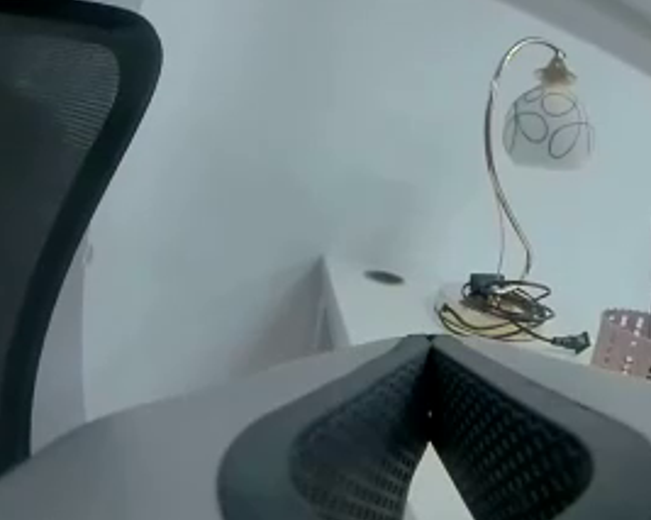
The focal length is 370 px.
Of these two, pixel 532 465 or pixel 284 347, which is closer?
pixel 532 465

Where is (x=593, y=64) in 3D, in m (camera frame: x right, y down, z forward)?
(0.614, -0.429, 0.615)

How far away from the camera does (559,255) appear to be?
0.734 meters

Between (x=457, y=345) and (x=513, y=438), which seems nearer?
(x=513, y=438)

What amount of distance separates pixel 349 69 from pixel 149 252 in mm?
475

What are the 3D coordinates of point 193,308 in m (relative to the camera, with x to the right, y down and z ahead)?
(-0.234, 0.091, 0.689)

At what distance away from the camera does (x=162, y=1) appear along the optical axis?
16.28 inches

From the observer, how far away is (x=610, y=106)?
64.8cm

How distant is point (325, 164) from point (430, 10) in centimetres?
36.2

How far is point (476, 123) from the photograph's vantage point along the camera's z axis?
25.06 inches

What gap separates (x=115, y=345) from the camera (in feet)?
2.288

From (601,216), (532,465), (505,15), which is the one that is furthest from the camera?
(601,216)

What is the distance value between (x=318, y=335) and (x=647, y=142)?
0.929 metres

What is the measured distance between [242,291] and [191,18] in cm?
47.2

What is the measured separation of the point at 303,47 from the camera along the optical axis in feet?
1.892

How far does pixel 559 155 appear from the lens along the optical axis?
15.51 inches

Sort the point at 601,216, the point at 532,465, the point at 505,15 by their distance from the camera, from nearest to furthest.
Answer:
1. the point at 532,465
2. the point at 505,15
3. the point at 601,216

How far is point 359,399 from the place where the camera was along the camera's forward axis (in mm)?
85

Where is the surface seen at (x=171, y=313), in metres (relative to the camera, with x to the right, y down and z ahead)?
(-0.274, 0.102, 0.689)

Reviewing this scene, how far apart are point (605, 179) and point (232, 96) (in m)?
0.841

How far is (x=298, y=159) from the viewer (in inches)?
24.87

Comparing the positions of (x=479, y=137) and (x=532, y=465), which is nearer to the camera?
(x=532, y=465)

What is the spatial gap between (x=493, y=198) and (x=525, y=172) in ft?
0.313
